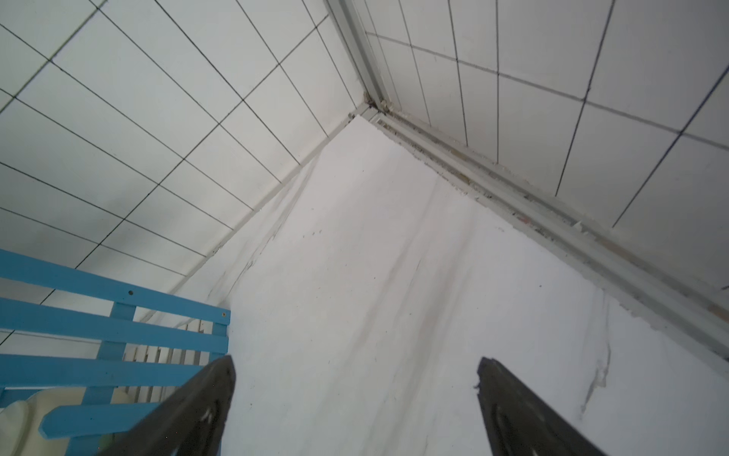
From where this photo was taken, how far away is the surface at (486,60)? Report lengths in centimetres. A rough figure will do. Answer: The depth is 26 centimetres.
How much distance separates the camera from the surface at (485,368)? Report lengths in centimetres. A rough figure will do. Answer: About 9 centimetres from the camera.
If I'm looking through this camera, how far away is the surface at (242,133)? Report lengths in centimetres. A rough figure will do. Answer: That's 42 centimetres.
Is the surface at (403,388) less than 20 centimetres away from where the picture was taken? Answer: No
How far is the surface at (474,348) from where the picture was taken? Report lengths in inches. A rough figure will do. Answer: About 9 inches from the camera.
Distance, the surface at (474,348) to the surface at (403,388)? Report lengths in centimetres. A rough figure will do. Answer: They're about 8 centimetres apart.
